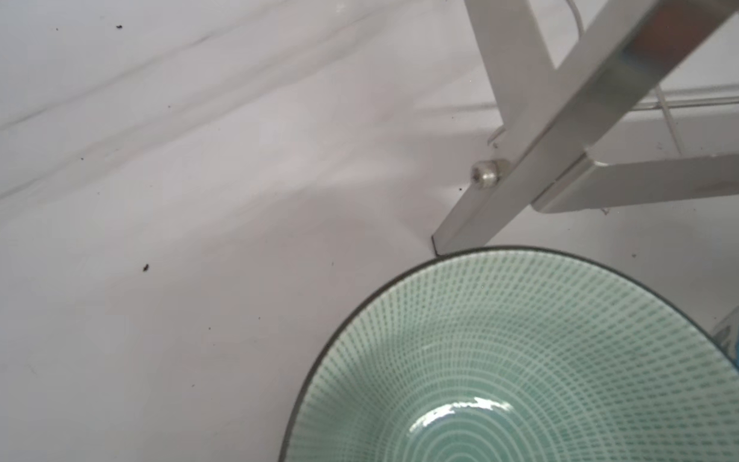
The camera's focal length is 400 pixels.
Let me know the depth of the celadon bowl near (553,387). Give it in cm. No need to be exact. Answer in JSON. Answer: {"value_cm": 14}
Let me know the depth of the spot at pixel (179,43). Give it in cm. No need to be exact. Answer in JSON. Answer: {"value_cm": 20}
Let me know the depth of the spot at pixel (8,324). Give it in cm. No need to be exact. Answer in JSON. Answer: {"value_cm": 14}
